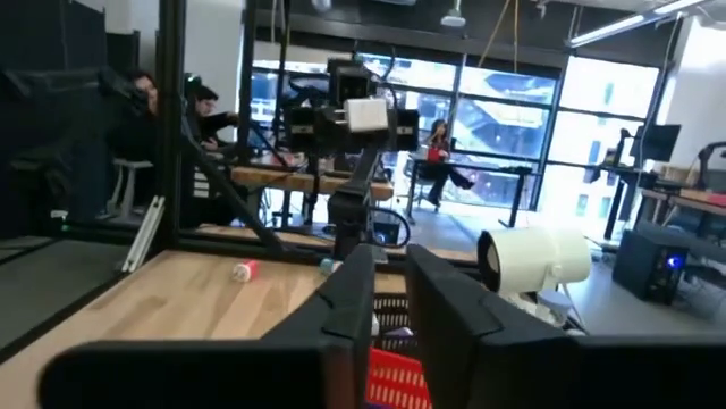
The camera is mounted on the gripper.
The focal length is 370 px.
- If I drew a straight line from the surface at (722, 174) to the surface at (619, 182), how long would it be? (in m) Number only.
= 0.73
- Find the distance between the surface at (440, 199) and the camera. (in m) Number only.
= 4.37
- How far does the surface at (619, 182) lie from the point of view of this shot? (in m) Number only.
= 3.59
- depth from camera for the surface at (436, 75)
(in m) Number only.
= 4.25
- Give me the range from the camera to the surface at (622, 292). (in m) Number only.
= 2.90
